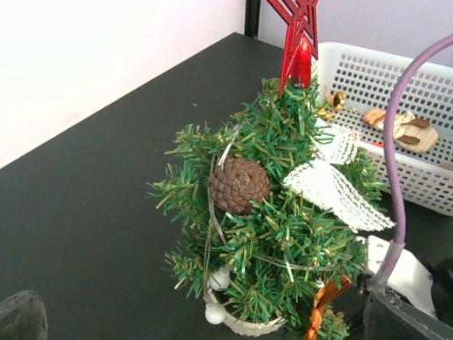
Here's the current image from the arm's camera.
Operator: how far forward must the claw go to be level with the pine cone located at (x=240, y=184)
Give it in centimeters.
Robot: Roughly 12 cm.
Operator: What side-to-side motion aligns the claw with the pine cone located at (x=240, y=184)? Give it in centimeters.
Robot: Right 2 cm.
